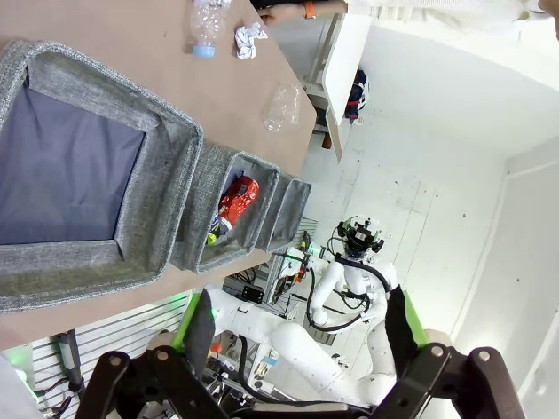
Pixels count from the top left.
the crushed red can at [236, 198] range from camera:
0.68 meters
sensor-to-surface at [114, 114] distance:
0.34 meters
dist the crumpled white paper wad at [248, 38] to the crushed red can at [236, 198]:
0.33 meters
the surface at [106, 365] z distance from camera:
0.09 meters
